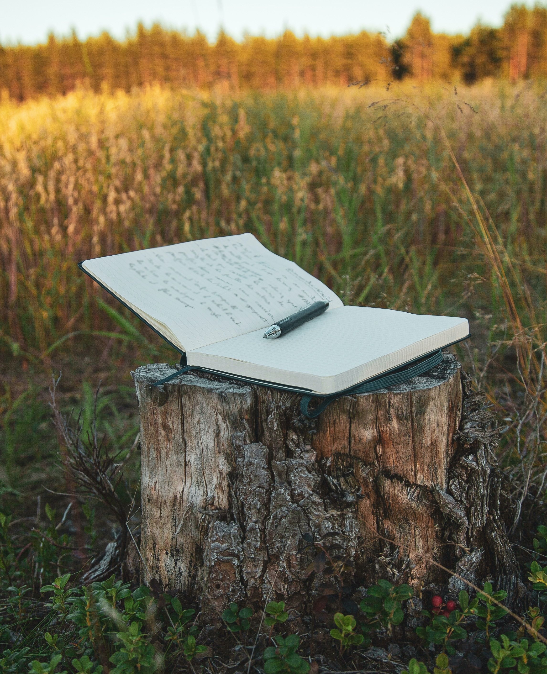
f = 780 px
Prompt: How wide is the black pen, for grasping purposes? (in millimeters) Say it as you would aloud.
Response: twelve millimetres

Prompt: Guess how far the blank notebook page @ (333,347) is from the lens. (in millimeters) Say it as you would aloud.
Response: six hundred forty-eight millimetres

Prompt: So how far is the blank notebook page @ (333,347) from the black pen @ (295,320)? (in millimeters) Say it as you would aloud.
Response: sixty-two millimetres

